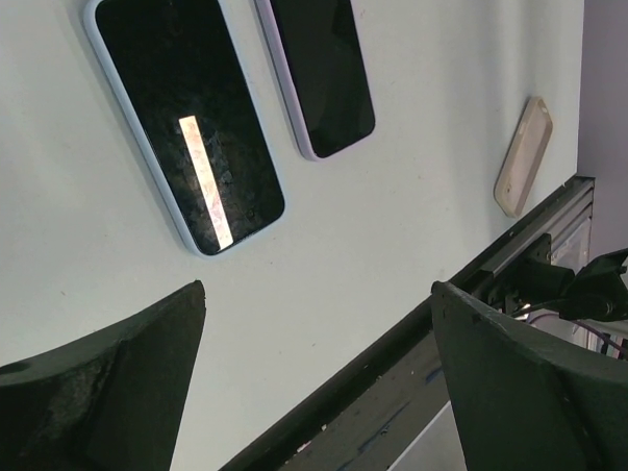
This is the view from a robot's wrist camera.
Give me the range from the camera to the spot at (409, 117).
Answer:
About 37.4 cm.
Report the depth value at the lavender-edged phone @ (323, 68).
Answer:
About 28.6 cm.
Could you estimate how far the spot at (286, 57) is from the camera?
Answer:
About 26.7 cm.
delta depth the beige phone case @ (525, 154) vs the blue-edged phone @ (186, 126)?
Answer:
About 29.5 cm.
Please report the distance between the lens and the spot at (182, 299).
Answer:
About 12.7 cm.
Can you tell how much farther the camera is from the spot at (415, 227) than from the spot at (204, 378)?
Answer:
About 12.9 cm.
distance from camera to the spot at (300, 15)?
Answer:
About 26.8 cm.
